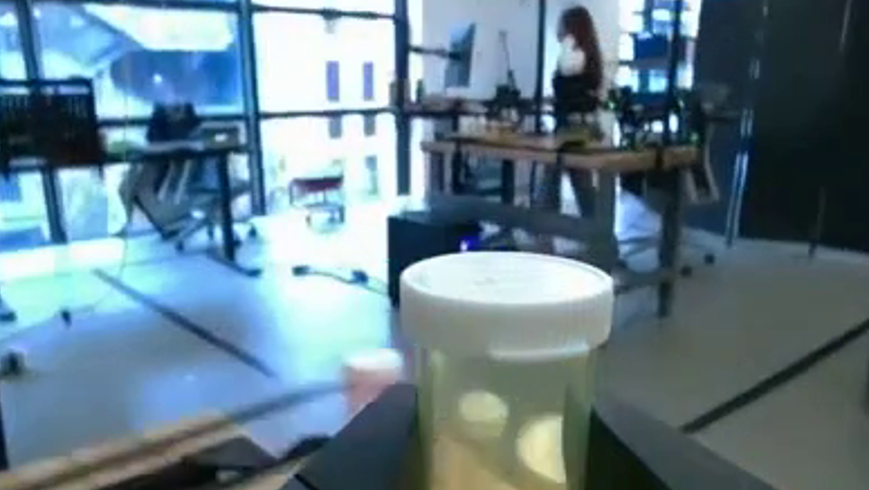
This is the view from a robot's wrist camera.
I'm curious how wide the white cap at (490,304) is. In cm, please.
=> 2.6cm
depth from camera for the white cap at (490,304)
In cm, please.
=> 8.6cm
